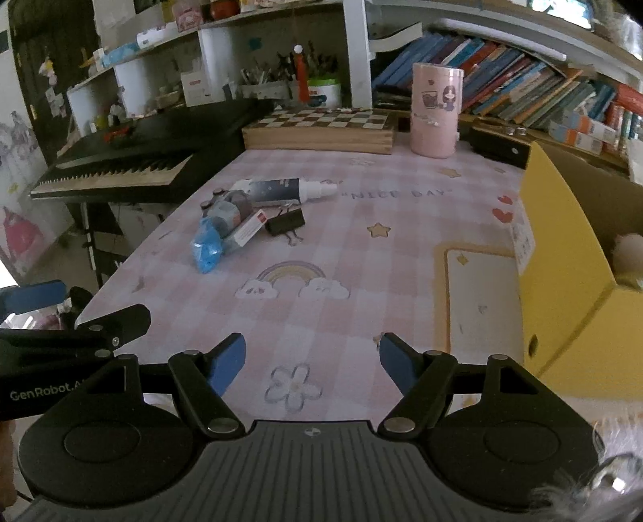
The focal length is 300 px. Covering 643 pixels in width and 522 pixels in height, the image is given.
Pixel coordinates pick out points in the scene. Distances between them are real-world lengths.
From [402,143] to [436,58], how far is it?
0.822 feet

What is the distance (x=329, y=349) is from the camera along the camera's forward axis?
22.5cm

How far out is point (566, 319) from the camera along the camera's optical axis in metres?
0.135

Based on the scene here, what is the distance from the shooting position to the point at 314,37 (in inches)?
27.27

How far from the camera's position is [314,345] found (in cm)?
23.0

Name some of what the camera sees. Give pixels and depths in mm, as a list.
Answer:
- open yellow cardboard box (563, 289): 148 mm
- pink checked tablecloth (402, 257): 292 mm

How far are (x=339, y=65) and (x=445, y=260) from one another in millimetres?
718

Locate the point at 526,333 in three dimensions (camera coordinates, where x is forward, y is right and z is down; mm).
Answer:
(199, 180, 55)

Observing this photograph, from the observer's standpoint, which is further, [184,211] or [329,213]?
[184,211]

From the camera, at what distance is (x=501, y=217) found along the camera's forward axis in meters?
0.327

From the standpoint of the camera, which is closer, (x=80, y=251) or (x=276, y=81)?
(x=276, y=81)

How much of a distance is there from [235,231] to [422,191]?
251 millimetres

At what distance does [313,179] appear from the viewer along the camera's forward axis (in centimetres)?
43.0

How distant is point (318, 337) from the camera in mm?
235

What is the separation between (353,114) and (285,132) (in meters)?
0.140

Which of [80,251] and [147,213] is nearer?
[147,213]

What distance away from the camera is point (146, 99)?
867 mm

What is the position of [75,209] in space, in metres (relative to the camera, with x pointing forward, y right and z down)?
(1.807, -1.841, -0.450)
